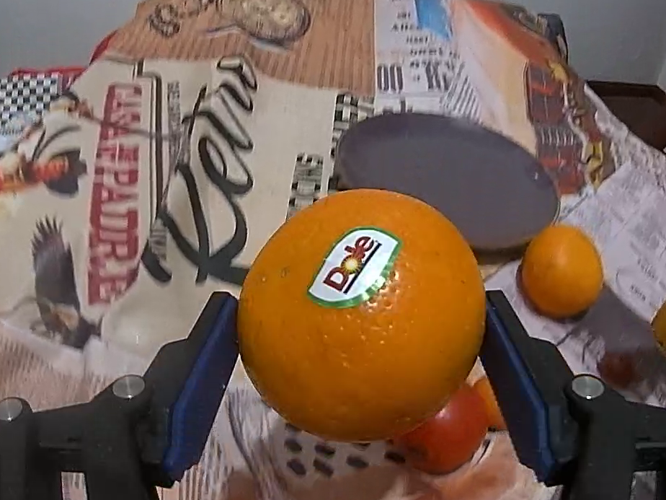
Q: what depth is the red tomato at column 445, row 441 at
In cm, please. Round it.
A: 18 cm
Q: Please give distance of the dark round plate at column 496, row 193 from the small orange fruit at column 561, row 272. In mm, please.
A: 123 mm
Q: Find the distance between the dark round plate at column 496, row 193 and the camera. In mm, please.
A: 372 mm
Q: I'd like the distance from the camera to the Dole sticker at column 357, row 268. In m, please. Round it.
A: 0.09 m
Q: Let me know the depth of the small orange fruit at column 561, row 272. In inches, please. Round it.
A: 10 in
